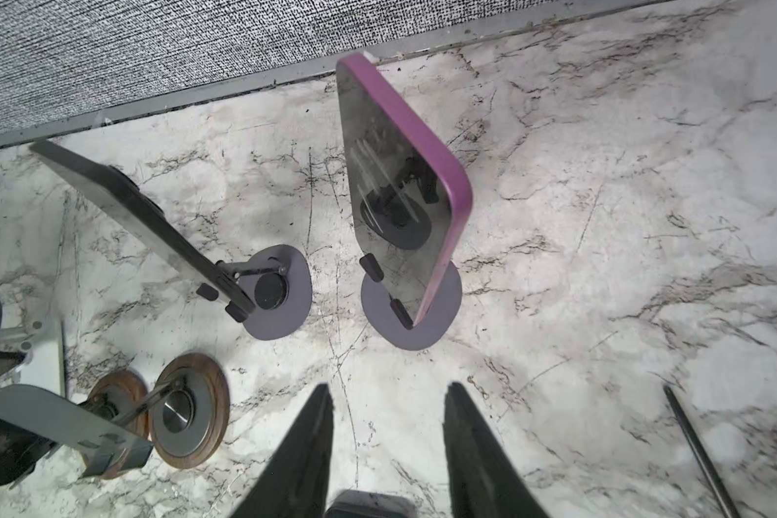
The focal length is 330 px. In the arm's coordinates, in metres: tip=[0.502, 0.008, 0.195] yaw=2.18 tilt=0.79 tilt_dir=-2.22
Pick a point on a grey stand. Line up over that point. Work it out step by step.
Grey stand: at (416, 339)
Going straight down, the gripper lands at: (449, 347)
Error right in the image: about -0.025 m
Error up in the image: about 0.006 m
Image right, in the arm's axes = (cos(yaw), sin(yaw)) = (cos(2.18), sin(2.18)) = (-0.572, 0.820)
Image up, in the arm's axes = (-sin(yaw), cos(yaw)) = (-0.820, -0.572)
Move = error right * image right + error up * image up = -0.025 * (-0.572, 0.820) + 0.006 * (-0.820, -0.572) = (0.009, -0.024) m
Target = tip + move = (0.502, 0.008) + (0.009, -0.024) = (0.511, -0.016) m
Distance to move = sqrt(0.009^2 + (-0.024)^2) = 0.026 m
Lined up before moving (within 0.02 m)? 0.026 >= 0.02, so no
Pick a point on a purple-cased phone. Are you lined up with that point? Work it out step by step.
Purple-cased phone: at (410, 199)
Going straight down, the gripper lands at: (449, 347)
Error right in the image: about 0.009 m (measured in the arm's xy plane; from this camera angle, the point appears left of the landing spot)
Error up in the image: about 0.058 m
Image right, in the arm's axes = (cos(yaw), sin(yaw)) = (cos(2.18), sin(2.18)) = (-0.572, 0.820)
Image up, in the arm's axes = (-sin(yaw), cos(yaw)) = (-0.820, -0.572)
Move = error right * image right + error up * image up = 0.009 * (-0.572, 0.820) + 0.058 * (-0.820, -0.572) = (-0.053, -0.026) m
Target = tip + move = (0.502, 0.008) + (-0.053, -0.026) = (0.449, -0.018) m
Distance to move = sqrt((-0.053)^2 + (-0.026)^2) = 0.059 m
Lined up (within 0.02 m)? 0.059 >= 0.02, so no
